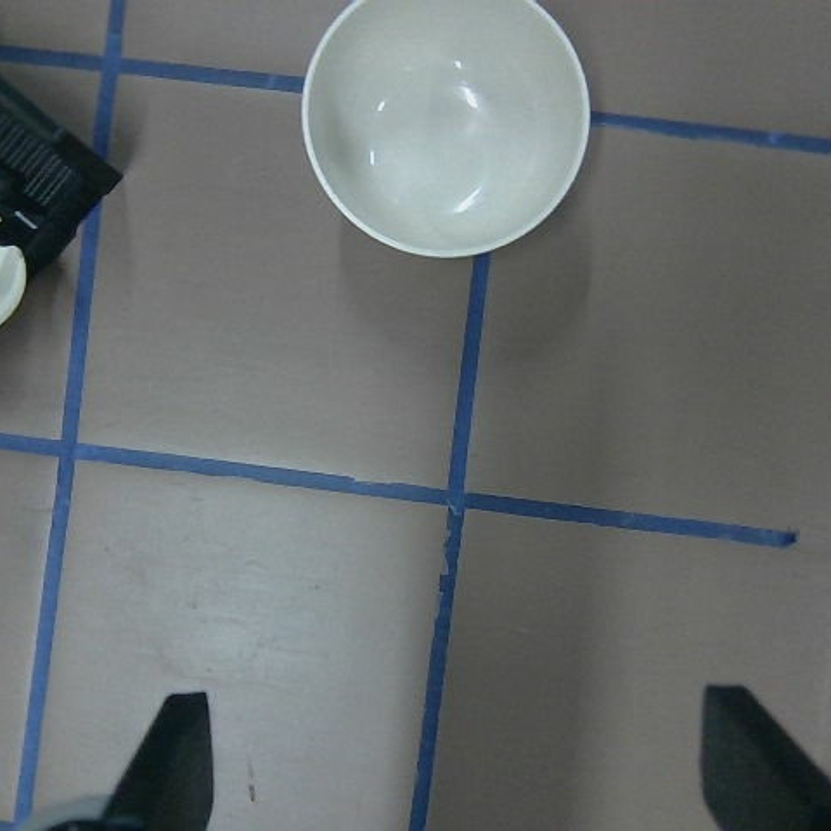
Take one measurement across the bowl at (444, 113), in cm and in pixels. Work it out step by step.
True span ~ 15.1 cm
Edge pixels: (303, 128), (587, 128)
Span in the image = 587 - 303 = 284 px
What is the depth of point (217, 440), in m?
0.492
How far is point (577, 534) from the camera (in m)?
0.487
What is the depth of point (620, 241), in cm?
48.7
